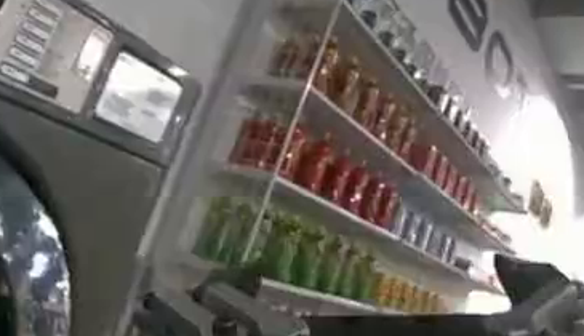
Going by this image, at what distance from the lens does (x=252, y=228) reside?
5.670 feet

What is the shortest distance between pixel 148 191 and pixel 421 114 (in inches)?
74.39

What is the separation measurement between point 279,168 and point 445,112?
49.43 inches

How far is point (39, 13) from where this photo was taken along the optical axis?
57.8cm

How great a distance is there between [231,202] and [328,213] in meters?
0.374

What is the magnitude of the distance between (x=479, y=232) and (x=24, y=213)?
300.5 cm

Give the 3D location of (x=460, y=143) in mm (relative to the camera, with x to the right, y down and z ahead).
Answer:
(880, -129, 2684)

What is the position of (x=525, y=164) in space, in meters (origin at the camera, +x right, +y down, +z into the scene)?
(2.213, -0.035, 4.788)

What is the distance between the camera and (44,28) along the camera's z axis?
0.585 meters

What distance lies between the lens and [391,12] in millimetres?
2676

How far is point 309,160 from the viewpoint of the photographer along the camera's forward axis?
1905 mm

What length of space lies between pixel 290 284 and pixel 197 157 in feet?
1.807

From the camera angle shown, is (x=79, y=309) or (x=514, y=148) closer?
(x=79, y=309)

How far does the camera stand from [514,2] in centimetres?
403.6

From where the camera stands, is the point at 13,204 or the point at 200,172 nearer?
the point at 13,204

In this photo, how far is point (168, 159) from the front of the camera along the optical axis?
748 mm

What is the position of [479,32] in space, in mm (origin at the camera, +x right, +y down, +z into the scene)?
(1323, -954, 3573)

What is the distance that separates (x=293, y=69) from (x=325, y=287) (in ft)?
2.733

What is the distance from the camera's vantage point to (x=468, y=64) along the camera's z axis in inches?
138.10

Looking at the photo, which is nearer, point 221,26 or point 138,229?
point 138,229

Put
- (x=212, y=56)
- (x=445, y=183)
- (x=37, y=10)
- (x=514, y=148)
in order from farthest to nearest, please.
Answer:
1. (x=514, y=148)
2. (x=445, y=183)
3. (x=212, y=56)
4. (x=37, y=10)

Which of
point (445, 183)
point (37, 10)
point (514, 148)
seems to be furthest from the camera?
point (514, 148)

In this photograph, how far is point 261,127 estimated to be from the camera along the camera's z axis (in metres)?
1.859
